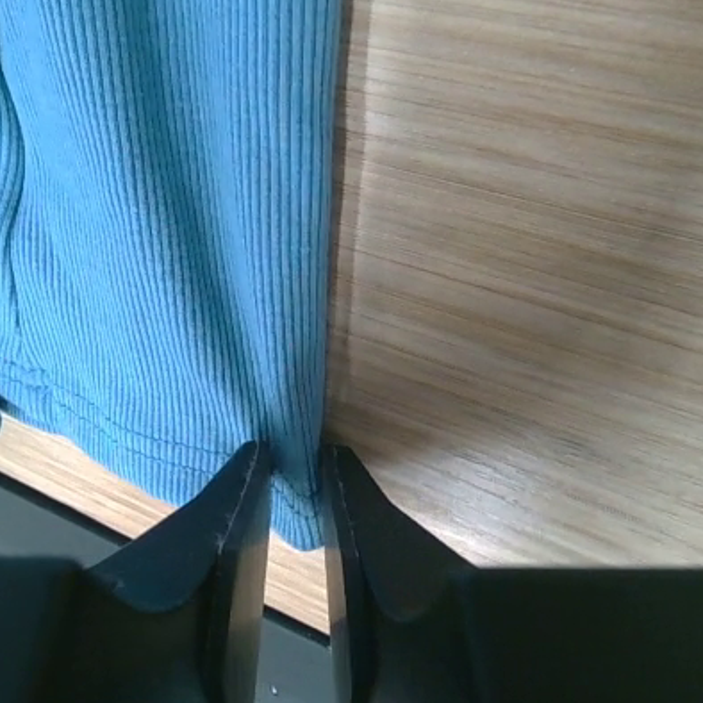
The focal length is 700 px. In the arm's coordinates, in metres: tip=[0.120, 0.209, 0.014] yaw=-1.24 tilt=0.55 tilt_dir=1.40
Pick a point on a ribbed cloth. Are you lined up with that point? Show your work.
Ribbed cloth: at (91, 116)
Spot straight below the gripper: (292, 454)
Gap right in the picture ≈ -0.031 m
Gap up in the picture ≈ 0.069 m
Picture right, in the arm's axes = (cos(yaw), sin(yaw)) = (cos(-1.24), sin(-1.24)) = (0.325, -0.946)
Picture up, in the arm's axes = (-sin(yaw), cos(yaw)) = (0.946, 0.325)
Move = gap right * picture right + gap up * picture up = -0.031 * (0.325, -0.946) + 0.069 * (0.946, 0.325) = (0.055, 0.052) m
New position = tip + move = (0.120, 0.209) + (0.055, 0.052) = (0.175, 0.261) m
Distance to move = sqrt(0.055^2 + 0.052^2) = 0.076 m
Lined up (within 0.02 m)? 0.076 >= 0.02, so no
